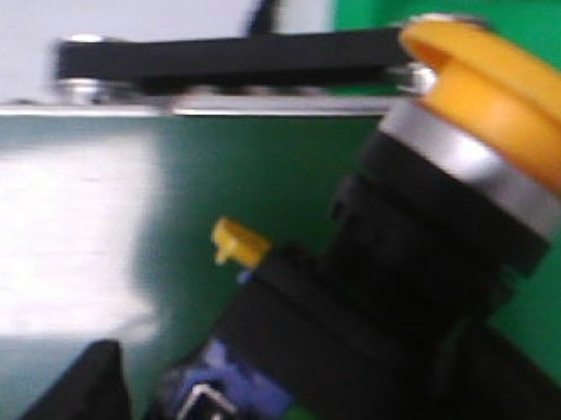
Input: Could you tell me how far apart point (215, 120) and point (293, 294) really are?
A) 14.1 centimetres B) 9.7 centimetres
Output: B
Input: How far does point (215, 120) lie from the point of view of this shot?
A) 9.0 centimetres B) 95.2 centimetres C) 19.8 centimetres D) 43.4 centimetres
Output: C
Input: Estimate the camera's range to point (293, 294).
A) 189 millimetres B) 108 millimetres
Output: B
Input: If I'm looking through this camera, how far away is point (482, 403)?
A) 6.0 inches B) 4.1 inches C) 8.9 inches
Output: B
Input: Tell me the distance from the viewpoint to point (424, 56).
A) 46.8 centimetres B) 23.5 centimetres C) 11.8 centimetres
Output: C
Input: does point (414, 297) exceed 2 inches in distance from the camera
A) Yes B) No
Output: A
